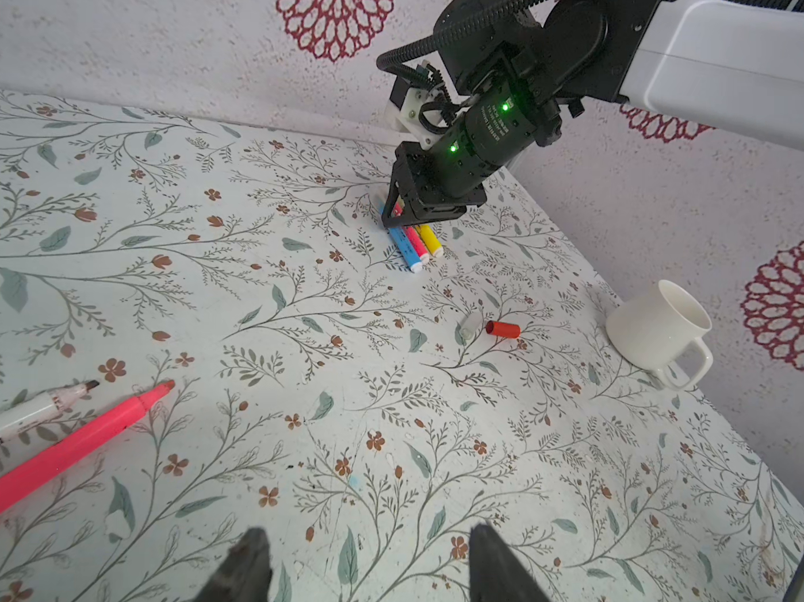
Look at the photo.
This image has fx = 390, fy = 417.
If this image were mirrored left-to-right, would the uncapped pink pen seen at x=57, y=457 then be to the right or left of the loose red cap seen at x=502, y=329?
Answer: Right
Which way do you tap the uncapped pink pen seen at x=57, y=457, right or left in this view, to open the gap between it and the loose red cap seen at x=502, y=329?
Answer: Left
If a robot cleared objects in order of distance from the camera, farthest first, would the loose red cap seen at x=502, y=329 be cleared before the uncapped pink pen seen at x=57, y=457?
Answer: Yes
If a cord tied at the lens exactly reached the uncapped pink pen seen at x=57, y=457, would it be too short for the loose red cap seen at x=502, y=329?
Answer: Yes
